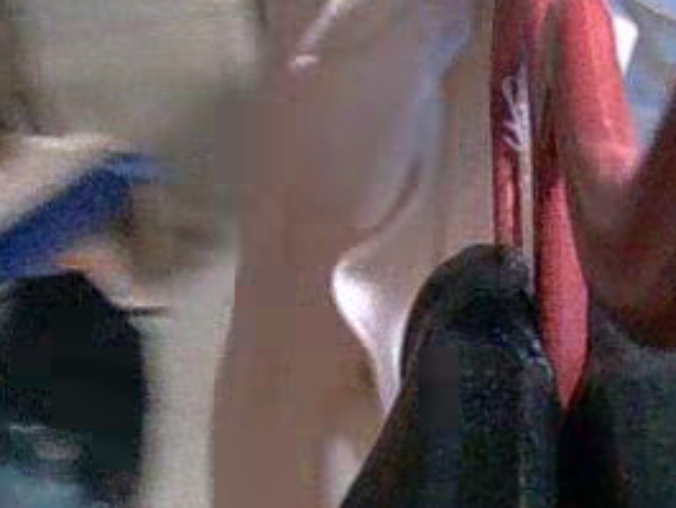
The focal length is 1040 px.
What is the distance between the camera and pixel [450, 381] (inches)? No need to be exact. Roughly 3 inches from the viewpoint.
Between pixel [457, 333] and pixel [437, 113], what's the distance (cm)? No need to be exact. Just about 7 centimetres.
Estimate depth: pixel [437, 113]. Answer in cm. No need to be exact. 14 centimetres from the camera.
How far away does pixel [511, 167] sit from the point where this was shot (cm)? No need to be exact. 11 centimetres.
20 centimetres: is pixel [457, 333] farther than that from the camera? no
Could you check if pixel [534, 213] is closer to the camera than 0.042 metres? no
